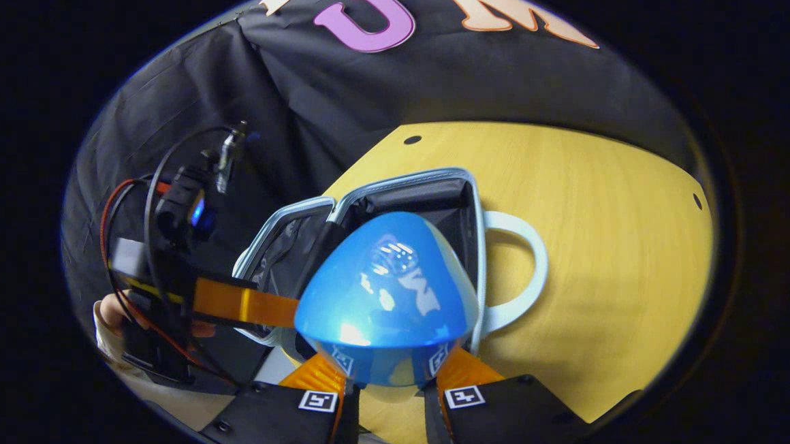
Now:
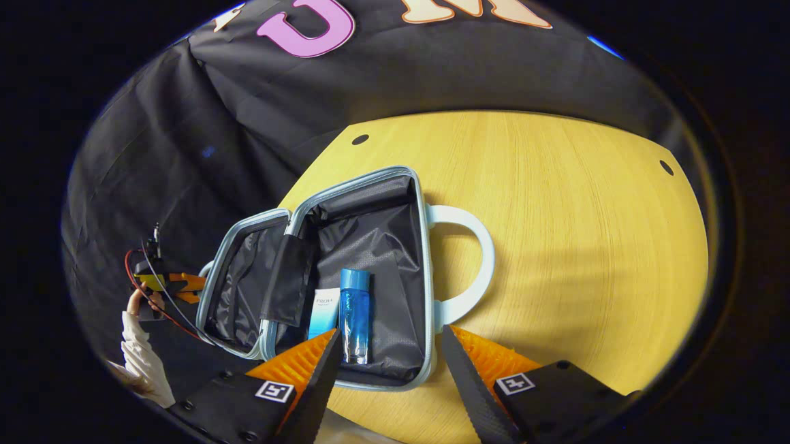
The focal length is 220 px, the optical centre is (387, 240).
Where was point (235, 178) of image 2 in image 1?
[280, 164]
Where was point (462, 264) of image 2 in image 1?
[510, 272]
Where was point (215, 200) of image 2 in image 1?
[259, 183]
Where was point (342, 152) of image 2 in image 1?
[393, 150]
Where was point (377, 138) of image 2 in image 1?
[430, 140]
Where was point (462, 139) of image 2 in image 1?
[517, 150]
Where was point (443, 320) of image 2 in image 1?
[490, 326]
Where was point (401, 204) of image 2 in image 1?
[452, 207]
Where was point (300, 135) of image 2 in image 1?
[351, 129]
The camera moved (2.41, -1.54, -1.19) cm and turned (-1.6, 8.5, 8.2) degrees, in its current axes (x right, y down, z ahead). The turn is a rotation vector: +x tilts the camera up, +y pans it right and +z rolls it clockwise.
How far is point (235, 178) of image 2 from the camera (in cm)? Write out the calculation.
Match in image 1: (280, 164)
Lens distortion: too large to triangulate
Estimated depth ≈ 78.3 cm
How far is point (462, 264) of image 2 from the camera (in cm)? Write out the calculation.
Match in image 1: (510, 272)
Lens distortion: too large to triangulate
Estimated depth ≈ 28.2 cm
